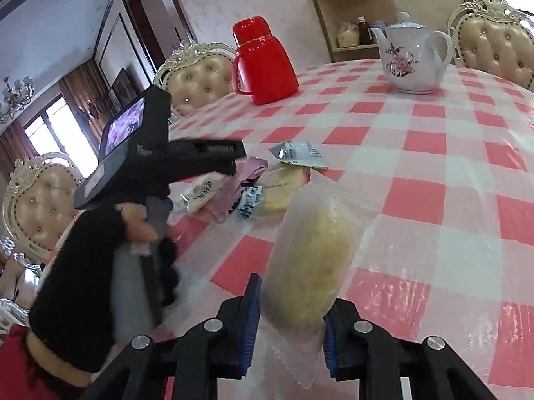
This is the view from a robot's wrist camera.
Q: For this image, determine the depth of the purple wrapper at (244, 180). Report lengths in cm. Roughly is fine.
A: Maybe 26 cm.
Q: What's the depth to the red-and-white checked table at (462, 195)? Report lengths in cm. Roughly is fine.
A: Its depth is about 18 cm.
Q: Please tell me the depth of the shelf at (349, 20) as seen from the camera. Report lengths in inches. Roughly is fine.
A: Looks like 35 in.
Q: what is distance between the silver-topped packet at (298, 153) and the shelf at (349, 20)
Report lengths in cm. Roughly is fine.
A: 120 cm or so.
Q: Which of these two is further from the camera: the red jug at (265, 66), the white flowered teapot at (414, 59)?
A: I'd go with the red jug.
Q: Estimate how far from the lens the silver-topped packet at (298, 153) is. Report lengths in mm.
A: Somewhere near 254 mm.
